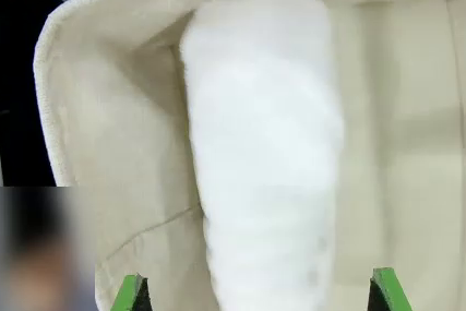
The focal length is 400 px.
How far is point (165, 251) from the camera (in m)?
0.254
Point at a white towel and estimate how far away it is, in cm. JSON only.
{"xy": [265, 155], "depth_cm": 21.4}
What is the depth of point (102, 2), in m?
0.155
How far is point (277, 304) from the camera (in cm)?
23.4
